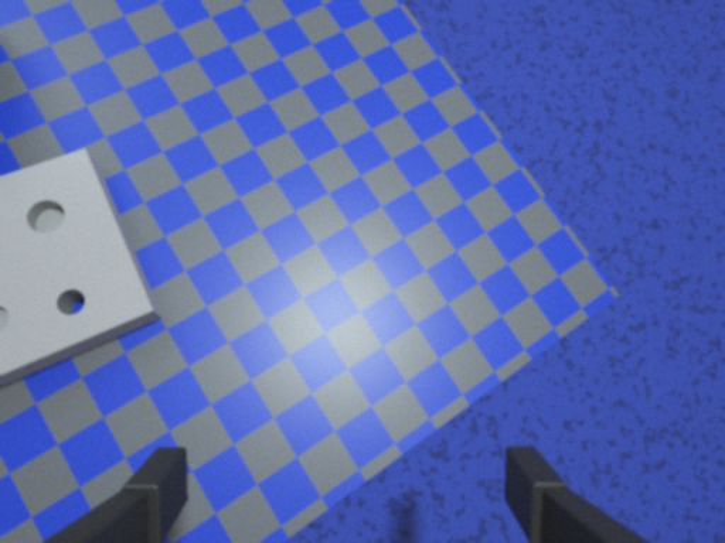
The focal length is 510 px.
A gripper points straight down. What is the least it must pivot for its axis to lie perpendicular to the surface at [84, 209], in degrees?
0 degrees.
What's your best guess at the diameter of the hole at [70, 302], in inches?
0.5 inches.
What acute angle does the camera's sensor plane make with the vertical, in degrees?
73 degrees.
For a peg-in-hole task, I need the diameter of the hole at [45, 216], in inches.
0.7 inches.
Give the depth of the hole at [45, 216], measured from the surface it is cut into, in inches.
0.4 inches.
